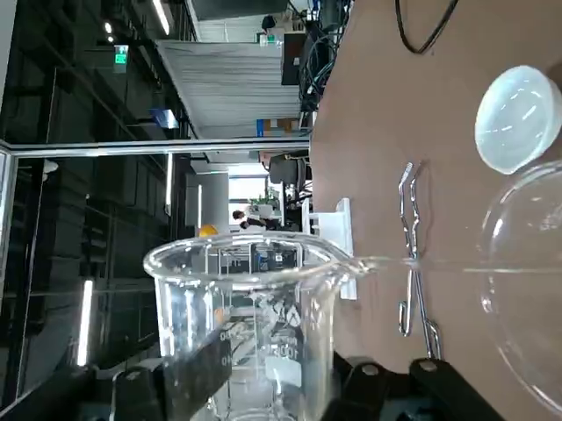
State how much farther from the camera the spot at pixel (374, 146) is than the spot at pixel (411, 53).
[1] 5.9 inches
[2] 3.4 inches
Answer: [1] 5.9 inches
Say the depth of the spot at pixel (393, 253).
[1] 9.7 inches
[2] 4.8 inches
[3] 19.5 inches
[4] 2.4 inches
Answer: [3] 19.5 inches
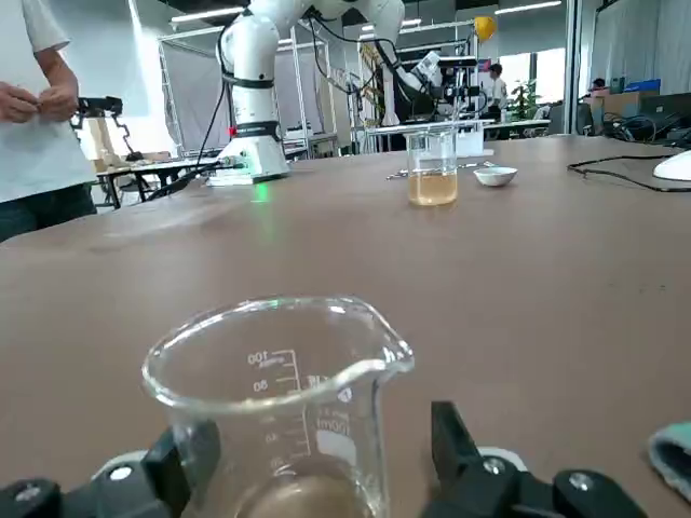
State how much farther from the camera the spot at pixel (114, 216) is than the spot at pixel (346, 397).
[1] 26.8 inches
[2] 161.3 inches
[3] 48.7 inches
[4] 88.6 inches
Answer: [1] 26.8 inches
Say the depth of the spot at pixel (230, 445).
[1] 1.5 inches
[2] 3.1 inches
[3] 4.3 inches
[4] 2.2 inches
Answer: [3] 4.3 inches
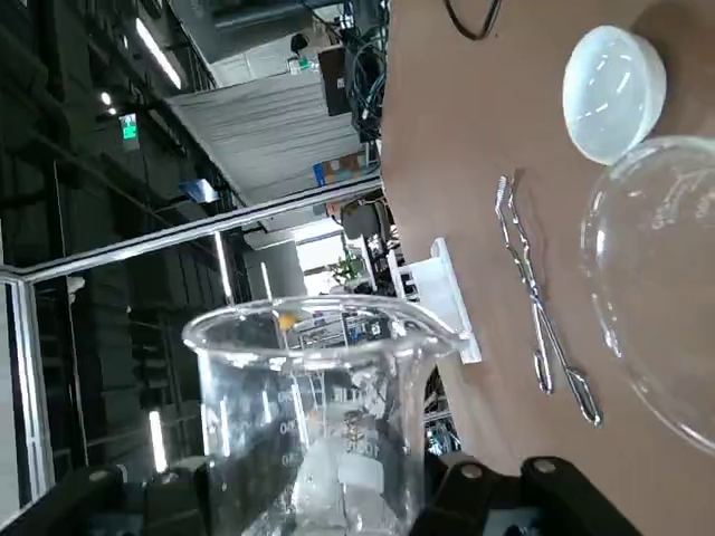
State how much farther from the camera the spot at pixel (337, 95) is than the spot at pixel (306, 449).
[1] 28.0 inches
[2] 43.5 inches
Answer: [2] 43.5 inches
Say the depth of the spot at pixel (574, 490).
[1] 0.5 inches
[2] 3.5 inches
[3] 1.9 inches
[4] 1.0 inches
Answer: [2] 3.5 inches
